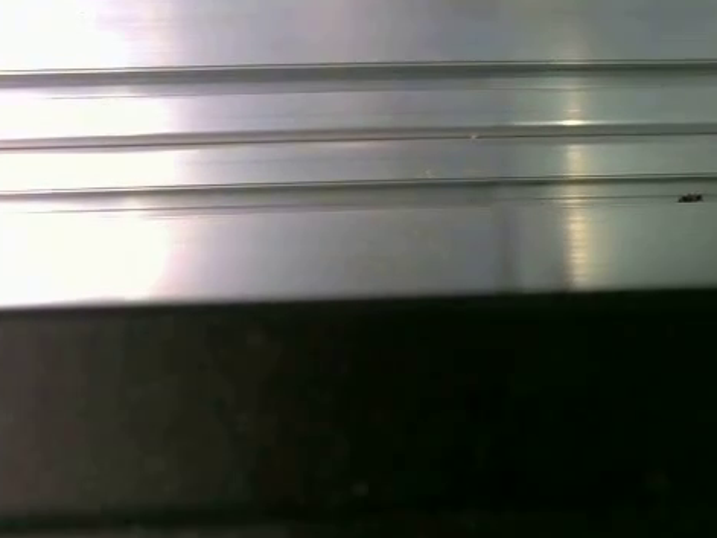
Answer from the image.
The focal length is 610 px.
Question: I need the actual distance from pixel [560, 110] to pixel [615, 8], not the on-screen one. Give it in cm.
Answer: roughly 4.0 centimeters

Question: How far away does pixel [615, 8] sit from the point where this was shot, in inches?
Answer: Its depth is about 7.9 inches.

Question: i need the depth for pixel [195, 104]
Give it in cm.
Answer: Roughly 20.5 centimeters.

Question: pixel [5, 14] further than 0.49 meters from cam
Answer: No

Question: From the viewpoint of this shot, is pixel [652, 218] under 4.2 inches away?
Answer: No

